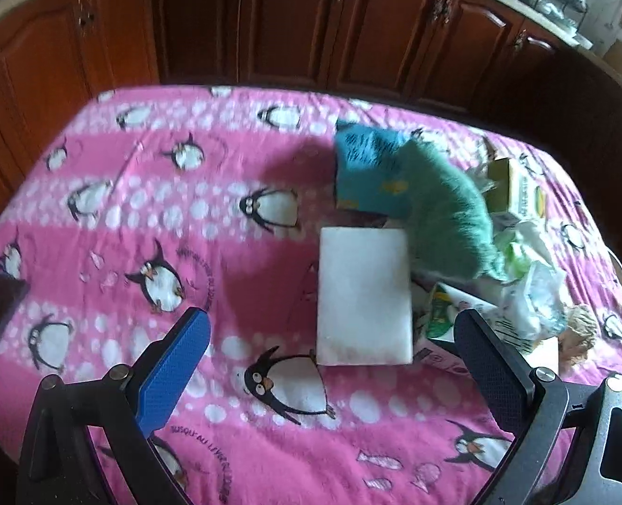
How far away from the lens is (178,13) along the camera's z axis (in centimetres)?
79.6

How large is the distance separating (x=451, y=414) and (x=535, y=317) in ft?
0.288

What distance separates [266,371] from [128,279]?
128mm

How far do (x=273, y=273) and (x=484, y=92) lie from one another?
1495 mm

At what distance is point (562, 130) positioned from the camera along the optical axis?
99.0 cm

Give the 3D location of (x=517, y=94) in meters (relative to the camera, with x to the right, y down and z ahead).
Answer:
(1.070, -0.815, 1.078)

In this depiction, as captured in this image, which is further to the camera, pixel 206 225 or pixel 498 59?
pixel 498 59

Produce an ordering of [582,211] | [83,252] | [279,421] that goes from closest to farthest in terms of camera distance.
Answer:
1. [279,421]
2. [83,252]
3. [582,211]

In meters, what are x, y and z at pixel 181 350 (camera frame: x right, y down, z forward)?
(-0.046, 0.035, 0.092)

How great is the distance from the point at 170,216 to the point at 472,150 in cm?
37.3

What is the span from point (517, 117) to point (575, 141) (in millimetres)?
390

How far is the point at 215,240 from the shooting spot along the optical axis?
0.741 ft

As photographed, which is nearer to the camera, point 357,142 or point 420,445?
point 420,445

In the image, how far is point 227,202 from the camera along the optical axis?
0.247 metres

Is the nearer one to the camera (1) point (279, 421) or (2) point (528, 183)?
(1) point (279, 421)

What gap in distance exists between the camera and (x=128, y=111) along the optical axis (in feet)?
0.982

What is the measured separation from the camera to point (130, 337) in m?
0.175

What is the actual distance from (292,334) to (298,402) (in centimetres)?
4.8

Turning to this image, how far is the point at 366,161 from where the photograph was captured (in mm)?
247

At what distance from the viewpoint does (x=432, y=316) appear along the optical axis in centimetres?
17.4

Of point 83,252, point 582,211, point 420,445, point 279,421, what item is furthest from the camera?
point 582,211

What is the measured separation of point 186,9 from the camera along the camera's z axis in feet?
2.575

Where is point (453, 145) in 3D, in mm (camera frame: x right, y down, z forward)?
(189, -142, 337)
